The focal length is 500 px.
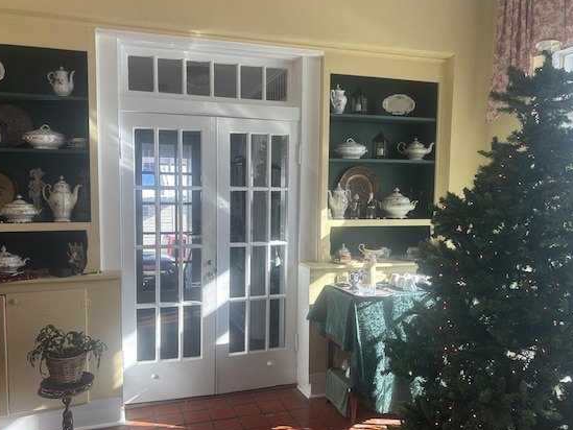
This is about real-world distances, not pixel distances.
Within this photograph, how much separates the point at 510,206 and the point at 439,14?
262 centimetres

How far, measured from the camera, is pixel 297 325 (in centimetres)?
382

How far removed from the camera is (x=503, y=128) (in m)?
3.90

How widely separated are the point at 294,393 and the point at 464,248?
91.0 inches

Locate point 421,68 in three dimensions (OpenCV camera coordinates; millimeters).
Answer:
(1049, -1142, 3924)

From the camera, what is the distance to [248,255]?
3.69 m

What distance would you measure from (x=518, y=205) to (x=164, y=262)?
8.02 ft

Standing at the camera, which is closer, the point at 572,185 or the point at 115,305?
the point at 572,185

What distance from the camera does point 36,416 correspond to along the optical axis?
3011 mm

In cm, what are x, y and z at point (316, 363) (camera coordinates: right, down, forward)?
(22, 111, 367)

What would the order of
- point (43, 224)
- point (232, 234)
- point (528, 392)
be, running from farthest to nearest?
point (232, 234) → point (43, 224) → point (528, 392)

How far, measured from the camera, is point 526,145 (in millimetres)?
1831

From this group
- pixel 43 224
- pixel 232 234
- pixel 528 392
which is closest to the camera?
pixel 528 392

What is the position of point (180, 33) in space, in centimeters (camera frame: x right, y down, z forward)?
(-71, -120, 331)

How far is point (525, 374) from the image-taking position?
1.75 m

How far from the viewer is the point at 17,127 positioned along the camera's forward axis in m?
3.24

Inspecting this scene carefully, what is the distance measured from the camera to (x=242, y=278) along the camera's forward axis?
370 centimetres

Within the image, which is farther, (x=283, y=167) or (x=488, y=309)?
(x=283, y=167)

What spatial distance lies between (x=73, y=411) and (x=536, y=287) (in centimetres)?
279

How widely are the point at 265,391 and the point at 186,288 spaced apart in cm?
100

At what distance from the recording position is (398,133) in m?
4.17

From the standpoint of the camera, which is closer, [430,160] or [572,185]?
[572,185]

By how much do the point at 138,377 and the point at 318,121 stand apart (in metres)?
2.26
